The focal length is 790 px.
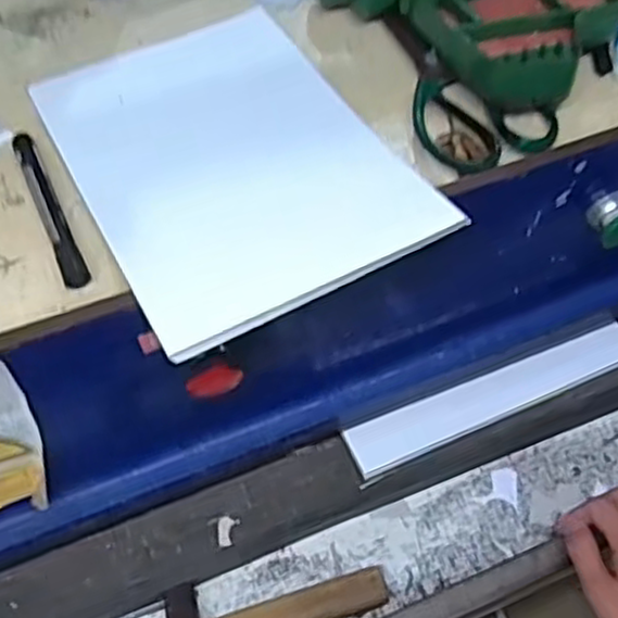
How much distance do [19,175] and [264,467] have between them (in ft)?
1.020

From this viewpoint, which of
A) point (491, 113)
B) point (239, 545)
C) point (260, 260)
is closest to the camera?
point (260, 260)

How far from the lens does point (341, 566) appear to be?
0.661m

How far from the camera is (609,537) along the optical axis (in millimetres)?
594

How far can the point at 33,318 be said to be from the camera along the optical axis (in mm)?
483

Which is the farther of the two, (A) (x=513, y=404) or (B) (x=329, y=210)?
(A) (x=513, y=404)

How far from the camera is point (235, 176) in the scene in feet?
1.785

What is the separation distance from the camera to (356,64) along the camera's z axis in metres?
0.614

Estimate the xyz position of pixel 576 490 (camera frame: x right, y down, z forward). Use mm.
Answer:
(234, 159, 688)

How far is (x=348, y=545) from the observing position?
67.2 centimetres

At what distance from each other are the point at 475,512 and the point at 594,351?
0.637ft

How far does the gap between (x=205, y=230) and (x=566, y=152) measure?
257 mm

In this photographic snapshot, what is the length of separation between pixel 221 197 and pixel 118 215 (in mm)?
67

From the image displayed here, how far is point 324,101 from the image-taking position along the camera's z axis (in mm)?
575

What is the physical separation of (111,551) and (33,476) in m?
0.115

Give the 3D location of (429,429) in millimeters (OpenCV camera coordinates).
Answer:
(107, 107, 701)

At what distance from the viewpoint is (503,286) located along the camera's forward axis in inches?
25.10

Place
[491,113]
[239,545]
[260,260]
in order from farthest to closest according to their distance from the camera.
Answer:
1. [239,545]
2. [491,113]
3. [260,260]

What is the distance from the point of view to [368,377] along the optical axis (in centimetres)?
65.4

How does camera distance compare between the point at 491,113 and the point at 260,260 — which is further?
the point at 491,113

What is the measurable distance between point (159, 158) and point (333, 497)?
1.030ft

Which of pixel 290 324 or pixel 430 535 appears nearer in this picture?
pixel 290 324

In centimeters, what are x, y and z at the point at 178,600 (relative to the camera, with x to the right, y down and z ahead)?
(-10.1, 22.6, 63.0)
